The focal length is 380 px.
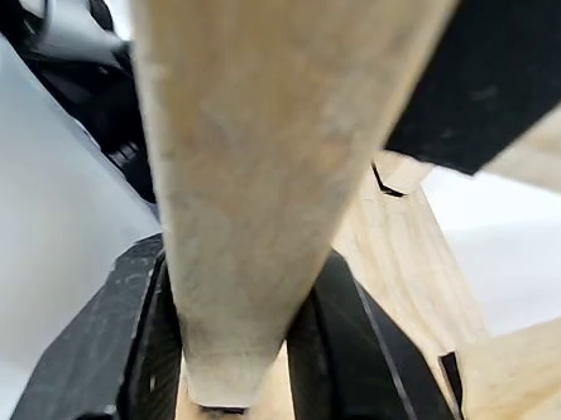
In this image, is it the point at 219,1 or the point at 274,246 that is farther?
the point at 274,246

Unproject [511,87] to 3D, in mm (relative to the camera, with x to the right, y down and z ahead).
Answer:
(25, -14, 46)

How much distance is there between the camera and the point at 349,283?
6.9 centimetres

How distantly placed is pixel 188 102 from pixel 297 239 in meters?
0.024

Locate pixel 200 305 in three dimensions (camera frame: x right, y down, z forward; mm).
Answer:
(-14, 17, 66)

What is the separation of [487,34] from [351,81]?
0.014m

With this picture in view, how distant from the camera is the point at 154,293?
6.3cm

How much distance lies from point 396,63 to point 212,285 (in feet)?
0.134

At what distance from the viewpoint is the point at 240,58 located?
0.039m

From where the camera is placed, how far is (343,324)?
0.204ft

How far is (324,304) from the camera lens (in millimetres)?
64

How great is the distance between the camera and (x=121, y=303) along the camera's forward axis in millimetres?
61

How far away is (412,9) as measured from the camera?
0.121 feet

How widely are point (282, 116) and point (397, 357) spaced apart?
0.041 metres

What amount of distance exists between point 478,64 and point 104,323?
6.1cm

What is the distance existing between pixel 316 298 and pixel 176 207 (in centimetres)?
2.9

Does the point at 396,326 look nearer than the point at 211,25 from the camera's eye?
No

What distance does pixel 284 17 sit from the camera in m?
0.037

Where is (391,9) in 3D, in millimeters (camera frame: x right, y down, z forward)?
(10, -18, 37)

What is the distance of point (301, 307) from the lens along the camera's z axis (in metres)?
0.068
